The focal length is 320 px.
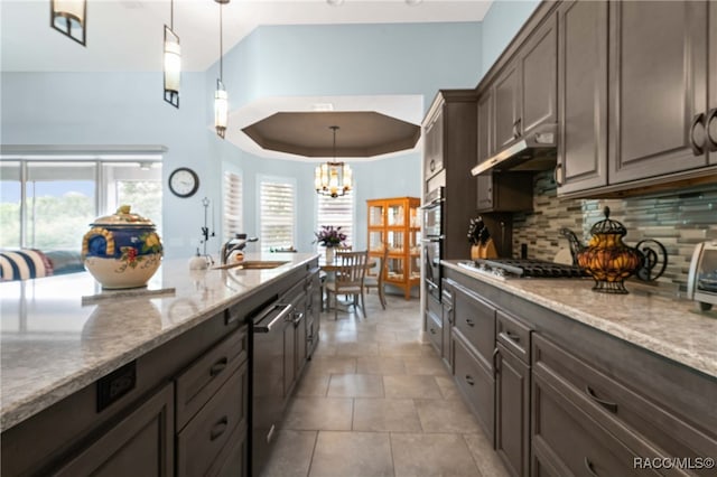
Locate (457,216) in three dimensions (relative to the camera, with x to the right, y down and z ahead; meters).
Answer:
(0.88, -0.19, 2.89)

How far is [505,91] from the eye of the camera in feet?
7.68

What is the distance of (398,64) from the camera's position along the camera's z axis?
354 centimetres

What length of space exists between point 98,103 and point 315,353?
4593 millimetres

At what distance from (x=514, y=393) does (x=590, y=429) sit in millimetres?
487

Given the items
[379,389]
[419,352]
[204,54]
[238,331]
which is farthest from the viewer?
[204,54]

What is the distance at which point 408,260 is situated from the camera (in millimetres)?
5742

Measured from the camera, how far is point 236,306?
1.26 meters

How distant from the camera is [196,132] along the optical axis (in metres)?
4.53

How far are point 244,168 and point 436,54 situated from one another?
12.0ft

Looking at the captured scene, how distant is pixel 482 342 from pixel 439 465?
66 centimetres

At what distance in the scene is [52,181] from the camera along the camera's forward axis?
477 centimetres

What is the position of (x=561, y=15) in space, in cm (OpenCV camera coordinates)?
(106, -117, 169)

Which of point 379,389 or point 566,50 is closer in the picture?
point 566,50

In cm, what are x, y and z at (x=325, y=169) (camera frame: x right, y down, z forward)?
(-50, -105, 493)

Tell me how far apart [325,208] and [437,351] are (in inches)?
166

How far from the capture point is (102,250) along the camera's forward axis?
1057mm

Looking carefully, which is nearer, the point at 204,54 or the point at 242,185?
the point at 204,54

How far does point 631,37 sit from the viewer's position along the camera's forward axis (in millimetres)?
1244

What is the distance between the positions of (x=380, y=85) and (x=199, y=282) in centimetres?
296

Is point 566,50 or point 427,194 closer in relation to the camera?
point 566,50

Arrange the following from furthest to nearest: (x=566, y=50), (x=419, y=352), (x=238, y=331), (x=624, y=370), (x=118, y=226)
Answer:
(x=419, y=352) > (x=566, y=50) > (x=238, y=331) > (x=118, y=226) > (x=624, y=370)

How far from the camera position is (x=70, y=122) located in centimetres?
452
